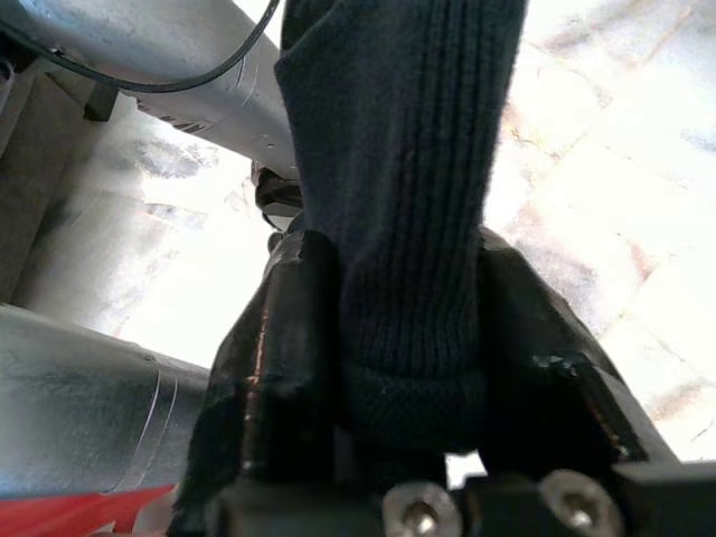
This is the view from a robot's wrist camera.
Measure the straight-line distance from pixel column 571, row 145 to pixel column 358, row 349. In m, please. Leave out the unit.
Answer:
0.947
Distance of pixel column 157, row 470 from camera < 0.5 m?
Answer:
Yes
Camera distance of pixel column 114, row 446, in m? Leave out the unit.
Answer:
0.219
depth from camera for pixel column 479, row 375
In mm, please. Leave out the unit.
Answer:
63
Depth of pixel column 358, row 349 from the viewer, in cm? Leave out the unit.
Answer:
6.4
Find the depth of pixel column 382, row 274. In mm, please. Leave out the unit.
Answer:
62
